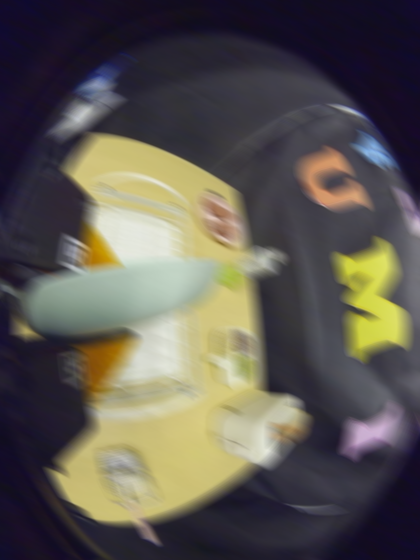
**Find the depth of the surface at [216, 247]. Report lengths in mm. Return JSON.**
{"result_mm": 628}

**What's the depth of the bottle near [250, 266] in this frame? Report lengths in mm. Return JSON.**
{"result_mm": 485}

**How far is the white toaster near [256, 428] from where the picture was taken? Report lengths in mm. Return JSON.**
{"result_mm": 307}

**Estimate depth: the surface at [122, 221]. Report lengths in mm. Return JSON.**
{"result_mm": 394}

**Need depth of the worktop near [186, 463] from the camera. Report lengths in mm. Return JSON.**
{"result_mm": 297}

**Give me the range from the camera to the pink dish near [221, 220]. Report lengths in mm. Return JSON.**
{"result_mm": 677}

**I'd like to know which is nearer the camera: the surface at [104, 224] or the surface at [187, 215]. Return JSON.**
{"result": "surface at [104, 224]"}

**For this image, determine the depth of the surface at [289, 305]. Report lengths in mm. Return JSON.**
{"result_mm": 608}

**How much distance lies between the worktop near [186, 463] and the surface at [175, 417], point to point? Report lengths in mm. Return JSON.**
{"result_mm": 150}

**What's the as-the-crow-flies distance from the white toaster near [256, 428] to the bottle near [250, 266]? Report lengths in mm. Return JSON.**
{"result_mm": 399}

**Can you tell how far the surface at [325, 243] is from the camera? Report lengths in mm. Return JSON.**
{"result_mm": 526}

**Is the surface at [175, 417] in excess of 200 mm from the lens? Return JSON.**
{"result": true}

